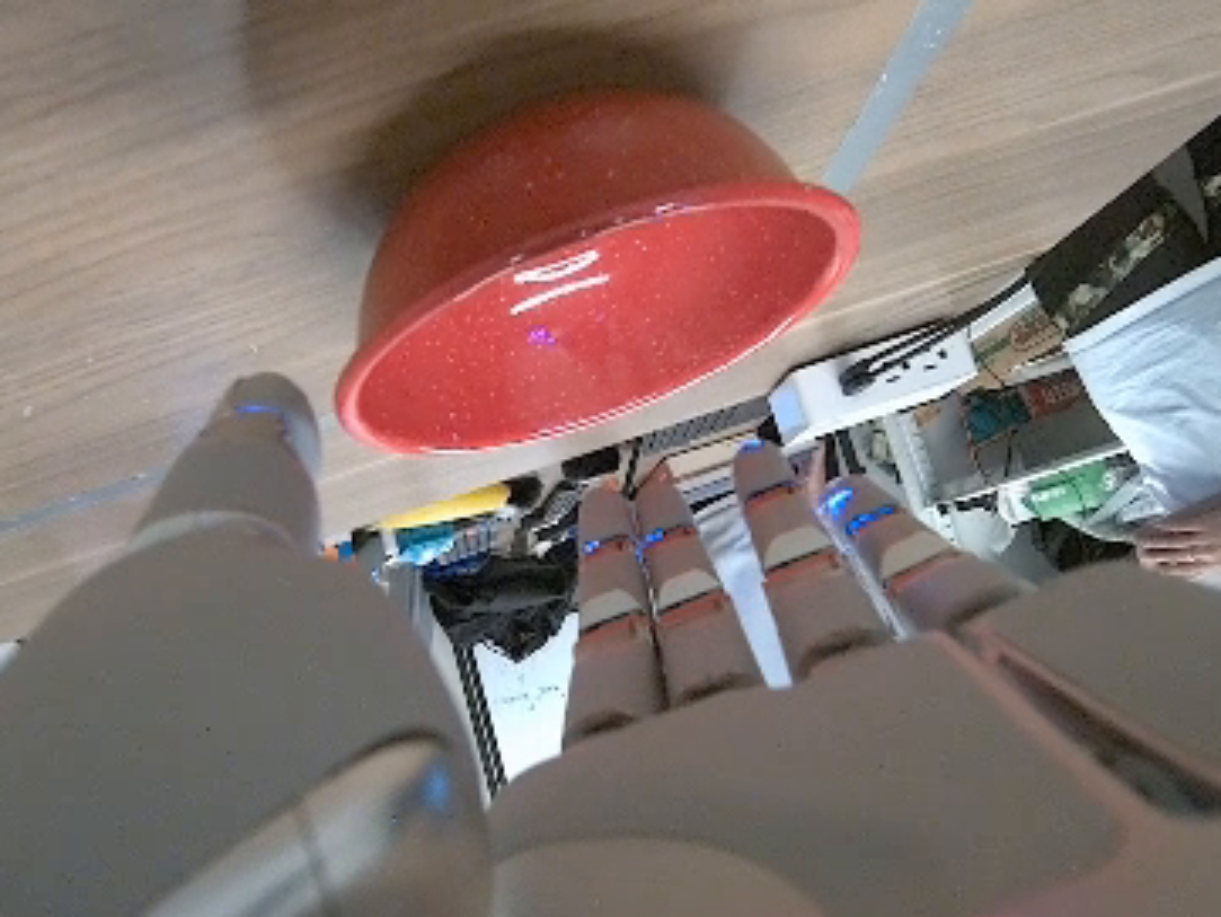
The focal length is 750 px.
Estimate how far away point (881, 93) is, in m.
0.249
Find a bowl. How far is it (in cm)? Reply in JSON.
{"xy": [596, 272], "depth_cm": 28.7}
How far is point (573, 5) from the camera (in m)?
0.173
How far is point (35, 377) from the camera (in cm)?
25.2
